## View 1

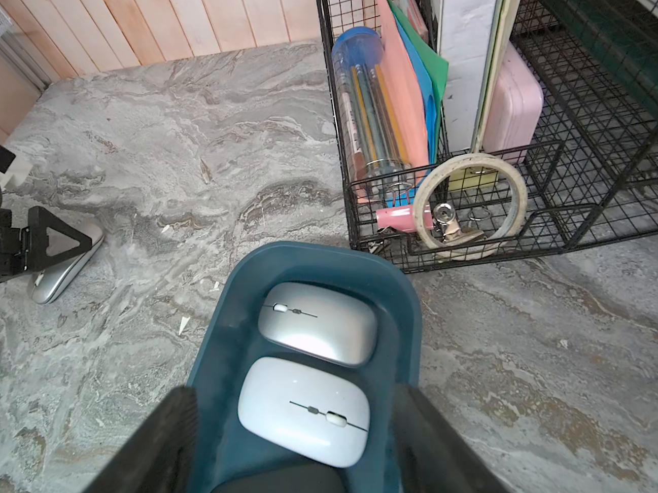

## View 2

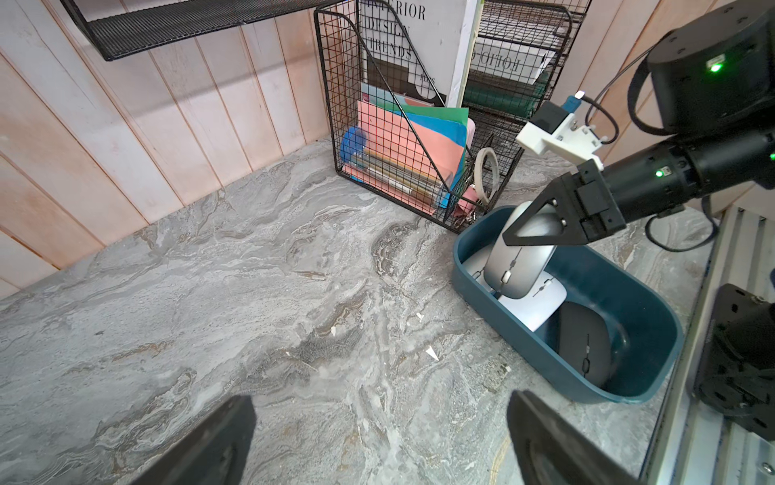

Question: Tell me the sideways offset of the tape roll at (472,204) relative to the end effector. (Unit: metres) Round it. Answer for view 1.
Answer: 0.18 to the right

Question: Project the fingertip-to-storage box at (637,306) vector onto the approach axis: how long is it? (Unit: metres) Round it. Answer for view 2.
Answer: 0.21

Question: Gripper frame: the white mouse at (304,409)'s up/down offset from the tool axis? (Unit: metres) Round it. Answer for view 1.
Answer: 0.16 down

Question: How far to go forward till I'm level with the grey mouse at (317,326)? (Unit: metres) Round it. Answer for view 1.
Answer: 0.16

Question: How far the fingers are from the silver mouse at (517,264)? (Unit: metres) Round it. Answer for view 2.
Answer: 0.28

